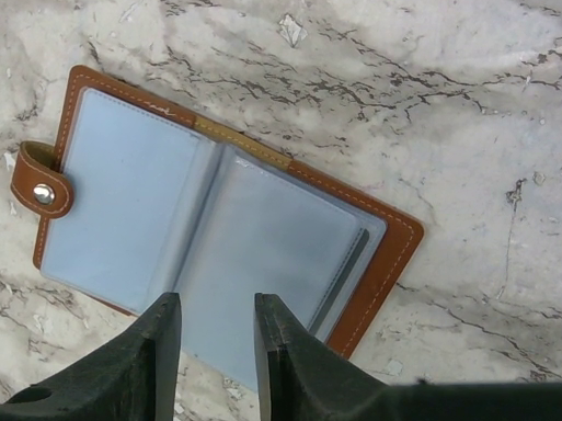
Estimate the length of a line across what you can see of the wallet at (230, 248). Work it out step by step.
Physical size: about 17.0 cm
Edge pixels: (29, 141), (369, 323)
Size in the image = sqrt((369 - 29)^2 + (323 - 141)^2) = 386 px
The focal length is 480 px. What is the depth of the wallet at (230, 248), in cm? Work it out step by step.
Depth = focal length * physical size / size in the image = 480 * 17.0 / 386 = 21.1 cm
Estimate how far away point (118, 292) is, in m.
0.225
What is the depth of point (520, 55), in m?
0.152
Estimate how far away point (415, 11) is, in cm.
16.0
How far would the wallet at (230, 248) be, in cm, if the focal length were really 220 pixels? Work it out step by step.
Depth = focal length * physical size / size in the image = 220 * 17.0 / 386 = 9.7 cm
